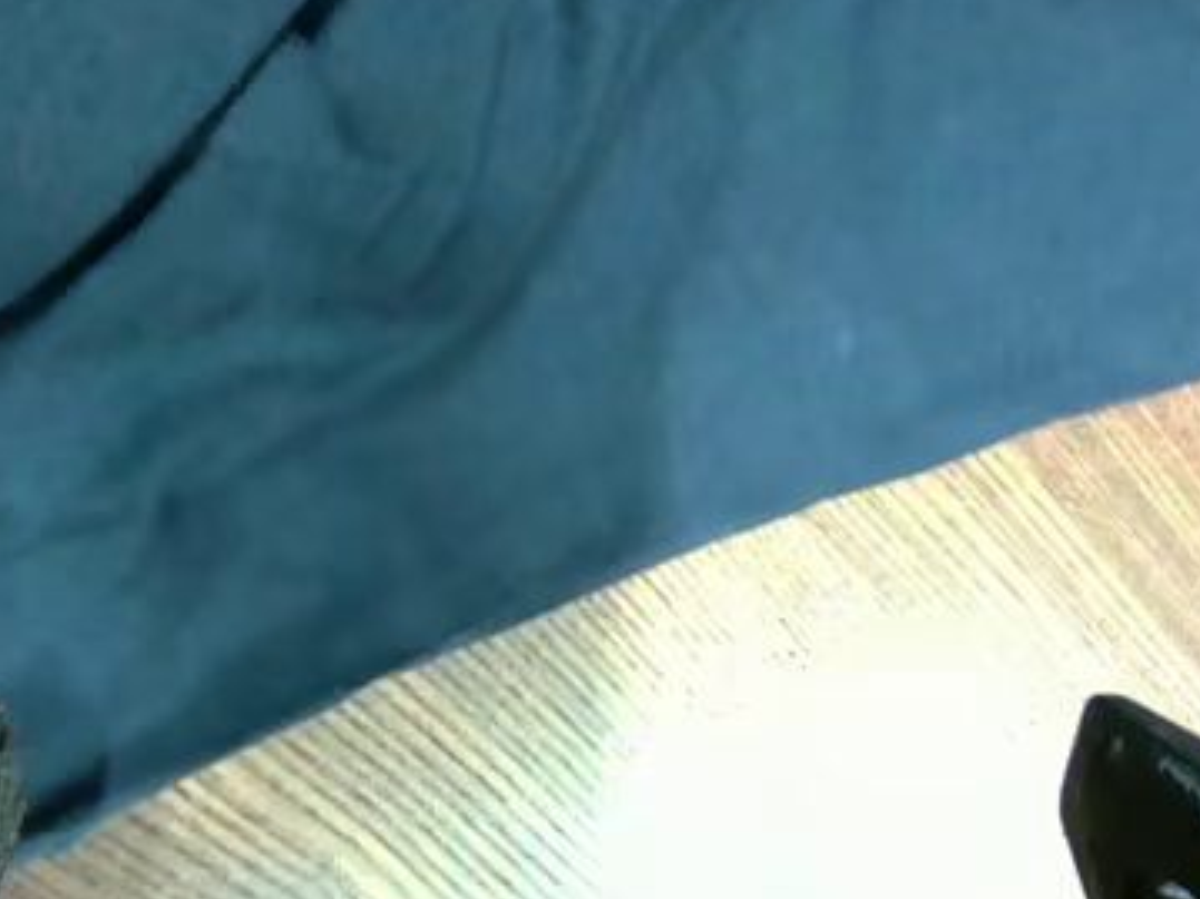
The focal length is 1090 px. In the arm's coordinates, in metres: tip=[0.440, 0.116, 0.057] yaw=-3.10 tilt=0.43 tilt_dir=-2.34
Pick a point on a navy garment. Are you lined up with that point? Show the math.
Navy garment: at (152, 315)
Spot straight below the gripper: (413, 553)
Offset right in the picture ≈ -0.031 m
Offset up in the picture ≈ 0.036 m
Picture right, in the arm's axes = (cos(yaw), sin(yaw)) = (cos(-3.10), sin(-3.10)) = (-0.999, -0.042)
Picture up, in the arm's axes = (-sin(yaw), cos(yaw)) = (0.042, -0.999)
Move = offset right · picture right + offset up · picture up = -0.031 · (-0.999, -0.042) + 0.036 · (0.042, -0.999) = (0.032, -0.035) m
Goal = tip + move = (0.440, 0.116) + (0.032, -0.035) = (0.472, 0.081) m
Length of the move = √(0.032² + (-0.035)²) = 0.047 m
Lined up (within 0.02 m)? 0.047 ≥ 0.02, so no
